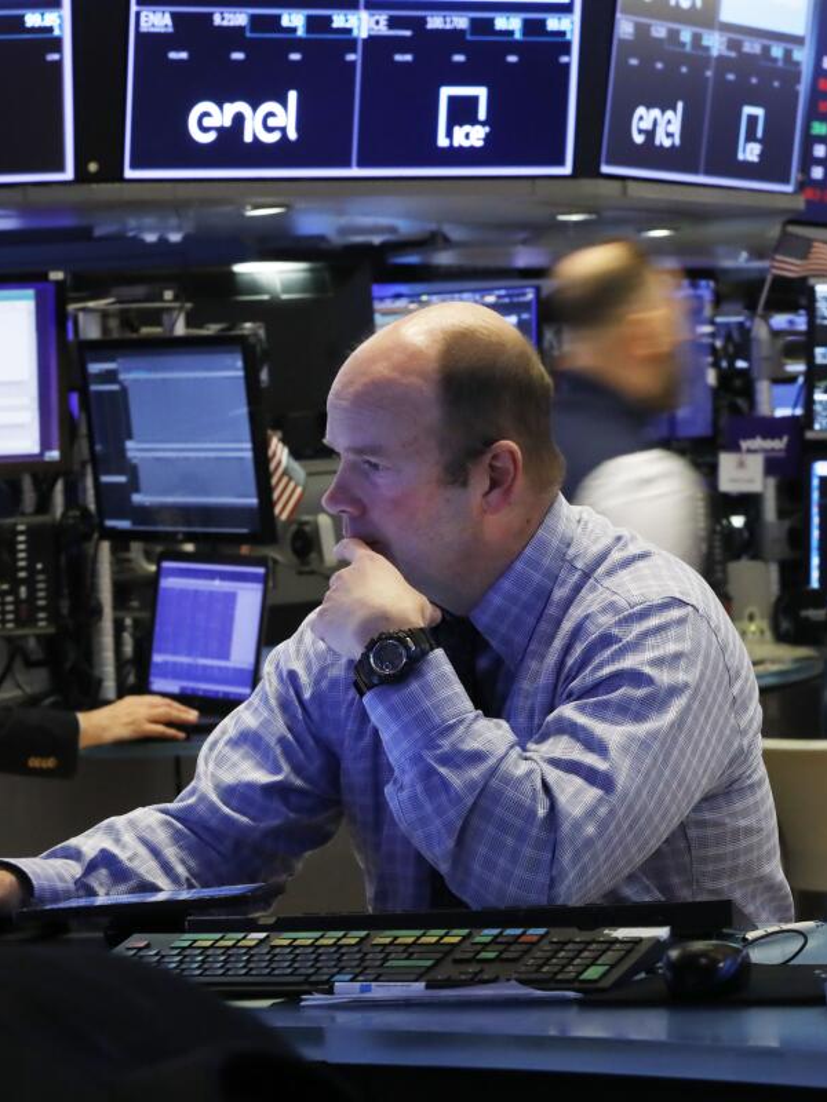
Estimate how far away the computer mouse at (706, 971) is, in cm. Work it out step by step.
Endpoints: (660, 965), (750, 965)
Actual span ≈ 7.3 cm
Apparent span = 750 - 660 = 90 px
Focal length ≈ 1980 px
Distance = focal length × actual span / apparent span = 1980 × 7.3 / 90 = 160.6 cm
